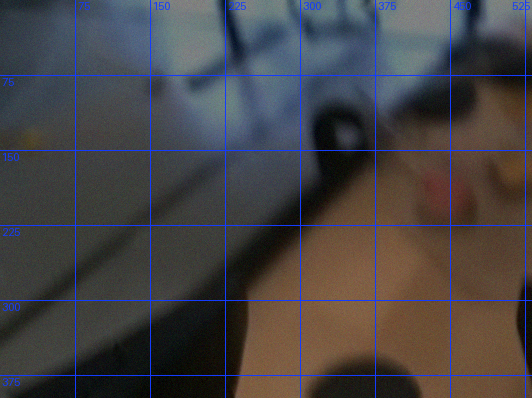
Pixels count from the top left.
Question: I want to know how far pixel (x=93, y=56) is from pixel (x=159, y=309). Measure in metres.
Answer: Around 2.29 m.

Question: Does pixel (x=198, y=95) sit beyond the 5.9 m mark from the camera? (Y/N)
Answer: N.

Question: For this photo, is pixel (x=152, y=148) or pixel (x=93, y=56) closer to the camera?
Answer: Pixel (x=152, y=148).

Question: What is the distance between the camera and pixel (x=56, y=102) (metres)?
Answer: Around 3.00 m.

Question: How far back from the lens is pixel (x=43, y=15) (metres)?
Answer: Around 4.39 m.

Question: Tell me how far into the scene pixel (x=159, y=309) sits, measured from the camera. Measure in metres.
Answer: Around 1.62 m.

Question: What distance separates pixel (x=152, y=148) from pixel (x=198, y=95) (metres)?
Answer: Around 0.46 m.

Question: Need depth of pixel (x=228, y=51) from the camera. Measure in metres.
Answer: Around 3.08 m.

